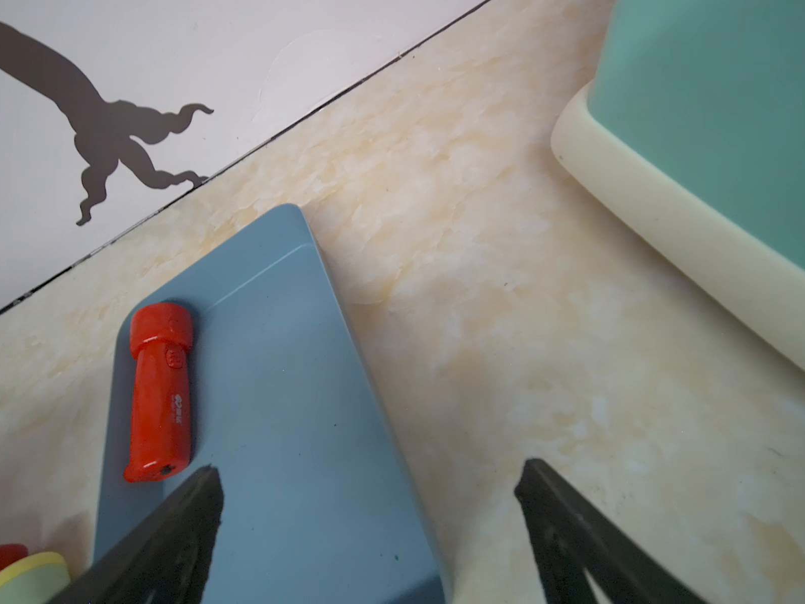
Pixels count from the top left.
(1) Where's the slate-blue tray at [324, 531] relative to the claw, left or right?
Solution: left
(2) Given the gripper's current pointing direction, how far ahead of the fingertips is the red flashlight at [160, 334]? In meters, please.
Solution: 0.164 m
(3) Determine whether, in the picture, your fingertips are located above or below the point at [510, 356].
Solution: below
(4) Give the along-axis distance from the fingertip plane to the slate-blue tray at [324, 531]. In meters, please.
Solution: 0.051 m
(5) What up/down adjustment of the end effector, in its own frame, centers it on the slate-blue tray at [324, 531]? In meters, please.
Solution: 0.107 m down
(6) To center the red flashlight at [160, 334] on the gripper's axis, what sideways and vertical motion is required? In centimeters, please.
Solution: 17.1 cm to the left, 6.0 cm down
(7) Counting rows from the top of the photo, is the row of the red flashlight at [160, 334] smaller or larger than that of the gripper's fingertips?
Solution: smaller
